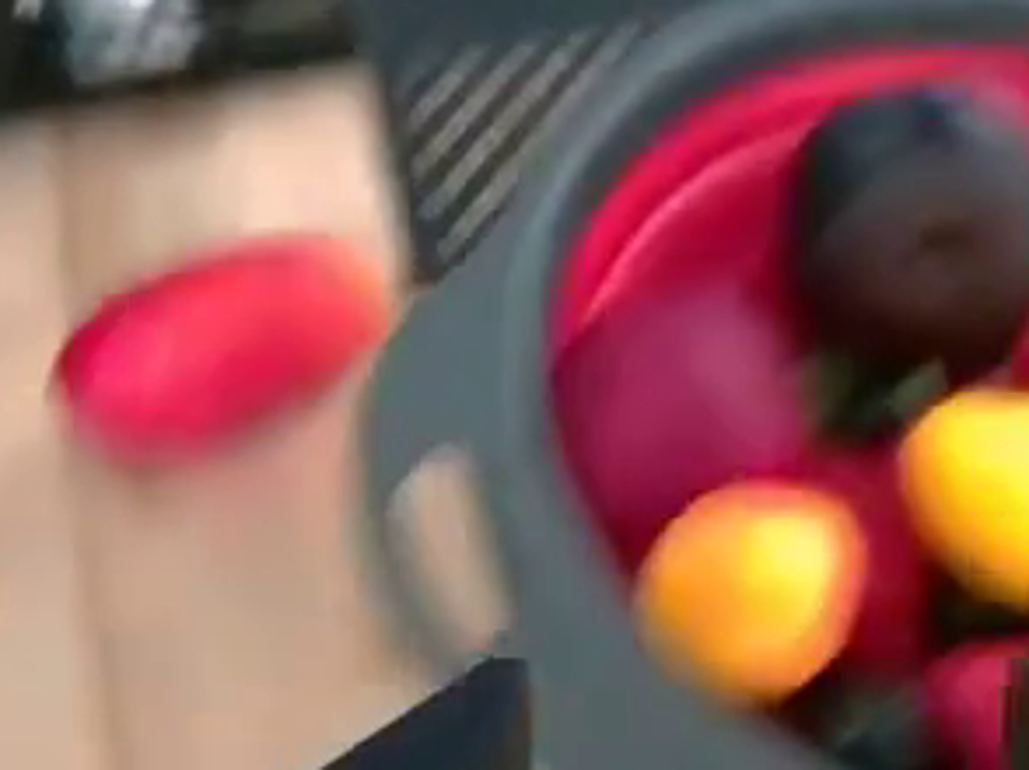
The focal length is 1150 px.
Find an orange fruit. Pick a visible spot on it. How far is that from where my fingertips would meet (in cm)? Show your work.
Where the fingertips would meet: pixel (793, 722), depth ≈ 10.9 cm
Orange fruit: pixel (754, 565), depth ≈ 16.6 cm
Forward = object depth - fingertip depth = 16.6 - 10.9 = 5.7 cm
Right of the fingertips ≈ 0.0 cm
Down from the fingertips ≈ -1.3 cm
Straight-line distance = √(forward² + right² + down²) = √(5.7² + 0.0² + (-1.3)²) = 5.8 cm
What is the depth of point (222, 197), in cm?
48.2
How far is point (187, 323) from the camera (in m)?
0.390
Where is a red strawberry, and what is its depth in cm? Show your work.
Location: (236, 334)
Opposite edges: (70, 418), (370, 268)
Size in the image = √((370 - 70)² + (418 - 268)²) = 335 px
Real size ≈ 11.6 cm
Distance from the camera = focal length · real size / size in the image = 1150 · 11.6 / 335 = 39.8 cm
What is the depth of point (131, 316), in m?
0.388
